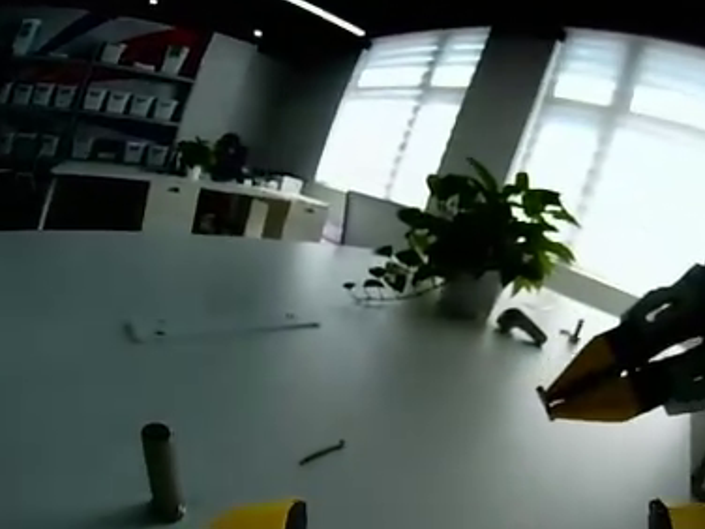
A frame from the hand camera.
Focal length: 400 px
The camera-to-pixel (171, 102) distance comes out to 14.3 feet.
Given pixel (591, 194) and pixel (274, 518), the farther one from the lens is pixel (591, 194).
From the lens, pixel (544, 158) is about 8.2 feet away.
